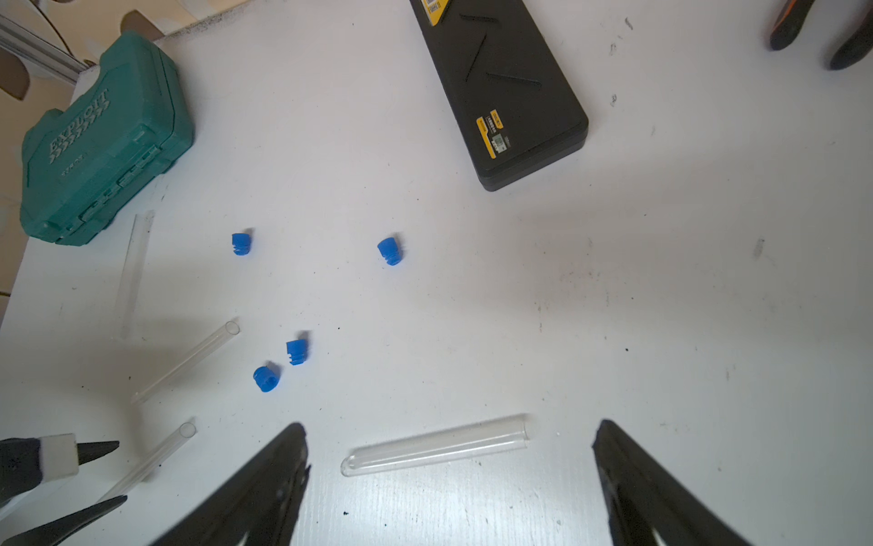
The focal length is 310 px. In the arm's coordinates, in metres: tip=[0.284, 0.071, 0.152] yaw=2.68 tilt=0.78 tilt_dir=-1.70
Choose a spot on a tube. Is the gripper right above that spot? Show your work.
Tube: at (501, 435)
Where the gripper would land: (502, 392)
Gap right in the image ≈ -0.002 m
Gap up in the image ≈ -0.028 m
Image right, in the arm's axes = (cos(yaw), sin(yaw)) = (cos(2.68), sin(2.68)) = (-0.895, 0.445)
Image up, in the arm's axes = (-sin(yaw), cos(yaw)) = (-0.445, -0.895)
Move = gap right × image right + gap up × image up = -0.002 × (-0.895, 0.445) + (-0.028) × (-0.445, -0.895) = (0.014, 0.024) m
Target = tip + move = (0.284, 0.071) + (0.014, 0.024) = (0.298, 0.095) m
Length of the move = √(0.014² + 0.024²) = 0.028 m
Lined up (within 0.02 m)? 0.028 ≥ 0.02, so no
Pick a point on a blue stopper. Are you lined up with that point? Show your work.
Blue stopper: at (389, 249)
Where the gripper would land: (502, 392)
Gap right in the image ≈ -0.095 m
Gap up in the image ≈ 0.110 m
Image right, in the arm's axes = (cos(yaw), sin(yaw)) = (cos(2.68), sin(2.68)) = (-0.895, 0.445)
Image up, in the arm's axes = (-sin(yaw), cos(yaw)) = (-0.445, -0.895)
Move = gap right × image right + gap up × image up = -0.095 × (-0.895, 0.445) + 0.110 × (-0.445, -0.895) = (0.036, -0.141) m
Target = tip + move = (0.284, 0.071) + (0.036, -0.141) = (0.320, -0.070) m
Length of the move = √(0.036² + (-0.141)²) = 0.146 m
Lined up (within 0.02 m)? 0.146 ≥ 0.02, so no
